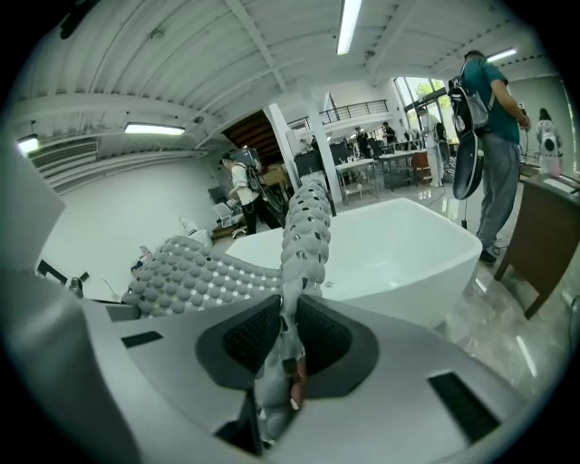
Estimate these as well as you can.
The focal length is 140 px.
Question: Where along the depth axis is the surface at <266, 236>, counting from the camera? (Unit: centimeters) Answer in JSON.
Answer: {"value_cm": 109.1}

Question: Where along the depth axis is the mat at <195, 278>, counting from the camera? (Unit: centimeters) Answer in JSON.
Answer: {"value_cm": 24.4}

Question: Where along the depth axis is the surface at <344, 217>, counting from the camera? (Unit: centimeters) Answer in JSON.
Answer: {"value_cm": 90.7}

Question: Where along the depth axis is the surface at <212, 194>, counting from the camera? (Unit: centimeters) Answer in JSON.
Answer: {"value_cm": 413.7}

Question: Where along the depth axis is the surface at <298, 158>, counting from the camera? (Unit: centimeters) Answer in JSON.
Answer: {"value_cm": 304.2}

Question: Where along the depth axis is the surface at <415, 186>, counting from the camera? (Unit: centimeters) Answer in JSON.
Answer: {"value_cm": 247.6}

